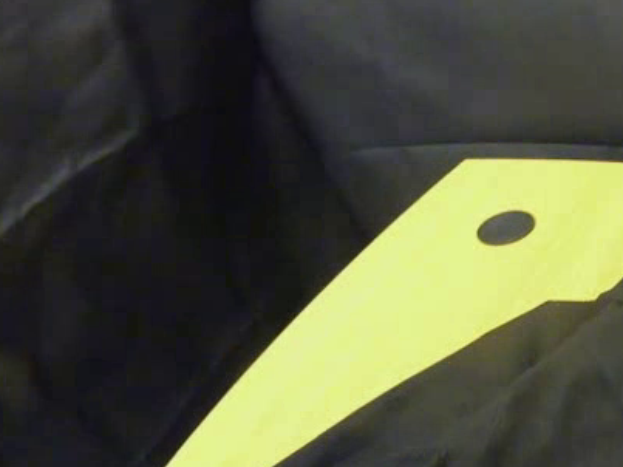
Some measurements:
Between point (520, 173) and point (268, 365), the one more in the foreground is point (268, 365).
Between point (599, 143) and point (113, 296), the one more in the foreground is point (599, 143).
Between point (195, 78) and point (544, 98), the one more in the foreground is point (544, 98).
Point (115, 248) has a depth from the camera of 720 mm.
The distance separating point (195, 78) and point (115, 248) is roughly 320 mm.
A string stretched from point (599, 143) to point (544, 98) would measure 95 mm.
